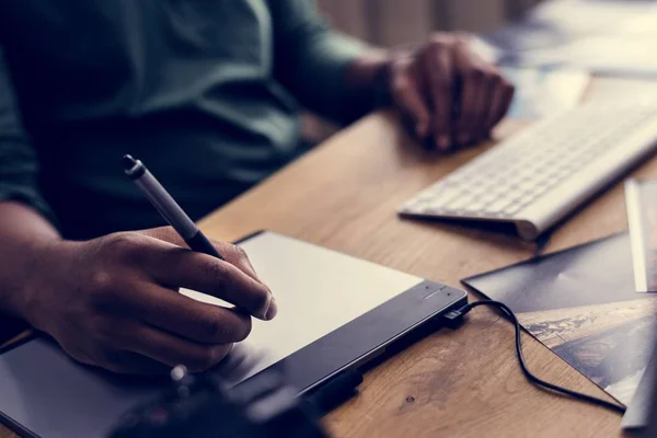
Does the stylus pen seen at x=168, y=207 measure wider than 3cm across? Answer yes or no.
No.
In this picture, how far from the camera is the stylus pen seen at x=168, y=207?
It's 33.1in away.
